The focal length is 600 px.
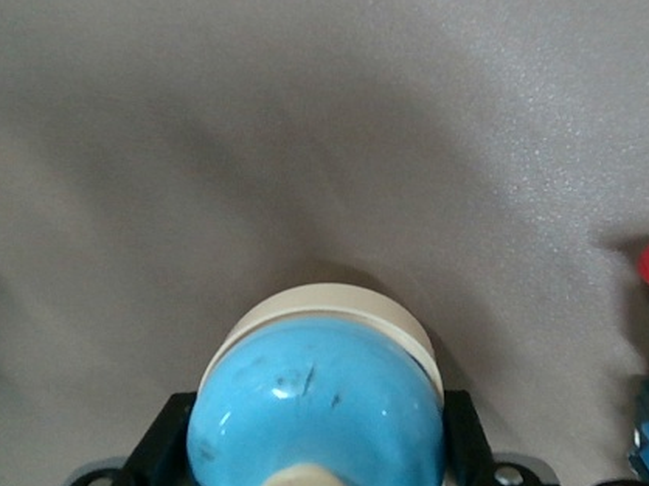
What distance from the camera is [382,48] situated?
5.79 inches

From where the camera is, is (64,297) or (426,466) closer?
(426,466)

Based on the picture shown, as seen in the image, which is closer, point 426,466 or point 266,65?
point 426,466

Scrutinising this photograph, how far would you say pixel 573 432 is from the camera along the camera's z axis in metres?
0.162

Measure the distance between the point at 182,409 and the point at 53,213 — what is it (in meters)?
0.065

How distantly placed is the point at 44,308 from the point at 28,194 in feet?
0.105

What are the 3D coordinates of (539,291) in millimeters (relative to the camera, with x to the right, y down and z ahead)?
(56, 12, 155)

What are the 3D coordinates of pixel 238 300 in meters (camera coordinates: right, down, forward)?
(-0.023, 0.015, 0.166)

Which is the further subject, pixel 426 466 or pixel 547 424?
pixel 547 424

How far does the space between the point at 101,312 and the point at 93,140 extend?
0.156ft

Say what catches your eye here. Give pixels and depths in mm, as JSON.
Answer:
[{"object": "glossy blue bell", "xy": [312, 427], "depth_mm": 122}]

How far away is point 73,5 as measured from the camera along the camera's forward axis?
6.07 inches

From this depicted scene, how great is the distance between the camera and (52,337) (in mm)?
175

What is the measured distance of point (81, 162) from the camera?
0.535 ft

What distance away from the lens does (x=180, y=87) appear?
6.12 inches

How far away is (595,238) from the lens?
15.1cm

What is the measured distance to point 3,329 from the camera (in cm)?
17.6

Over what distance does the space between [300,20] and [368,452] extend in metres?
0.102
